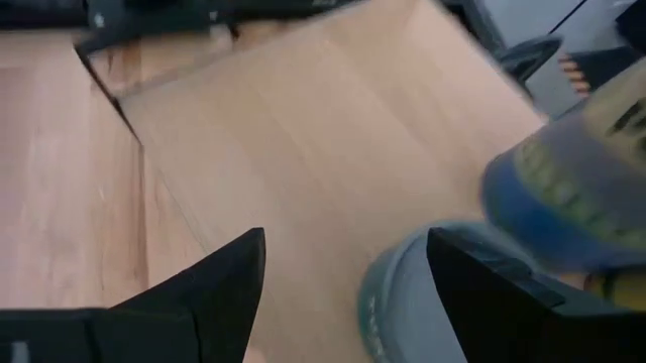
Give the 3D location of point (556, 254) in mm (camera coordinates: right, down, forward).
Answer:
(102, 31, 140)

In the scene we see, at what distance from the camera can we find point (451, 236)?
0.096 m

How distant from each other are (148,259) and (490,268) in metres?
0.268

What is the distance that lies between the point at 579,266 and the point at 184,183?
17.7cm

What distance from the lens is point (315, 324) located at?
0.131 meters

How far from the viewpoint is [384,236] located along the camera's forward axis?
149 mm

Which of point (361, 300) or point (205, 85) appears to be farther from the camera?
point (205, 85)

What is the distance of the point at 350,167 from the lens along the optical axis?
0.521 feet

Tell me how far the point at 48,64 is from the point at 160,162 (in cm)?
28.3

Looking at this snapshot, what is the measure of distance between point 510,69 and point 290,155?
355 millimetres

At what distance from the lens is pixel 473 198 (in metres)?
0.163

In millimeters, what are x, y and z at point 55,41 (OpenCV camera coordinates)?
(-269, -143, 328)

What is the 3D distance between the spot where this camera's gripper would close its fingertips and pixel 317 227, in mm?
38

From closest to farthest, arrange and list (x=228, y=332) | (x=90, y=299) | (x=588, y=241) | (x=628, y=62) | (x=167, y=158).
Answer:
(x=228, y=332) → (x=588, y=241) → (x=167, y=158) → (x=90, y=299) → (x=628, y=62)

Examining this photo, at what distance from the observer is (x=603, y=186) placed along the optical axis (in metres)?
0.108

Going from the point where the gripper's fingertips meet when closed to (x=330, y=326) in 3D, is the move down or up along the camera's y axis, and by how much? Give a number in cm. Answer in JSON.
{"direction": "down", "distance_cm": 3.9}

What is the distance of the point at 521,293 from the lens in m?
0.064

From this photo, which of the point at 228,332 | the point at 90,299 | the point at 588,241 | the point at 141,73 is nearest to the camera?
the point at 228,332

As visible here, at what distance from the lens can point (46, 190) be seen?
0.275m

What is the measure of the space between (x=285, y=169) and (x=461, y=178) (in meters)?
0.090

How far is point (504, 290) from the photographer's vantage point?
6.9cm

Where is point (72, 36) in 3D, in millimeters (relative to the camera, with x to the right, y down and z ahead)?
(-256, -150, 333)

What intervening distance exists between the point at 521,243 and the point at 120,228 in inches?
11.34

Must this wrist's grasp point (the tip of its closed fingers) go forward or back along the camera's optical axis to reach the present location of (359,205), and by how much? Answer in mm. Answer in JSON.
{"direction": "forward", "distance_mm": 43}

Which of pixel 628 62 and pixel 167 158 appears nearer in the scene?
pixel 167 158

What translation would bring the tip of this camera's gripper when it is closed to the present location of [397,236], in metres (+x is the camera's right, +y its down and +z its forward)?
(0.024, 0.006, 0.041)

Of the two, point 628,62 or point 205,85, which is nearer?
point 205,85
